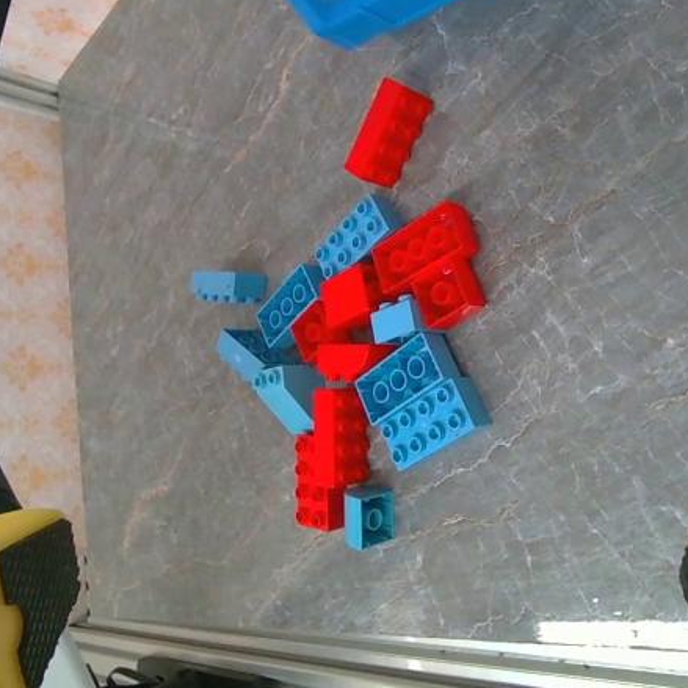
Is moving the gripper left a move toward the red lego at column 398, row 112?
no
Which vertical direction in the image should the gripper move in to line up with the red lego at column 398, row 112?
up
